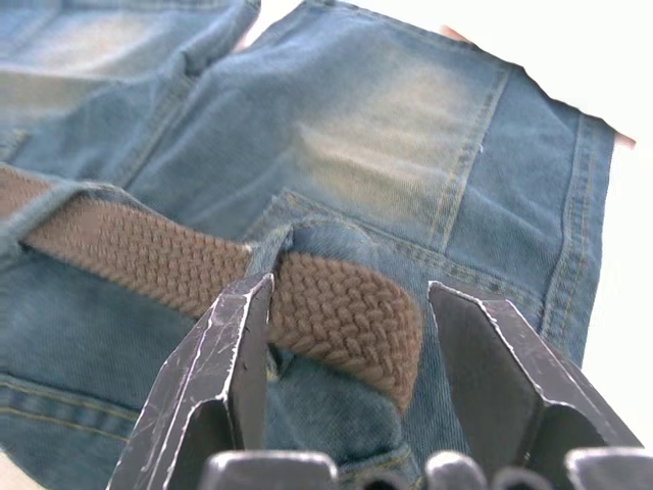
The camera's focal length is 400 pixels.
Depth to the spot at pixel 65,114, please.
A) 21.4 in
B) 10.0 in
B
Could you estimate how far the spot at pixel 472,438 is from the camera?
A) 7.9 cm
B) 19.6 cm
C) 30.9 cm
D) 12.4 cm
A
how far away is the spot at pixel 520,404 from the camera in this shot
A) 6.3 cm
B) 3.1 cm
A
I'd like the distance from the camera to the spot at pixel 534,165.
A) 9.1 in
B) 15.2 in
A
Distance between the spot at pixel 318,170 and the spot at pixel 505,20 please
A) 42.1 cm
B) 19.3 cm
B
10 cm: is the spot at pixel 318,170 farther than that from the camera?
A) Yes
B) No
A
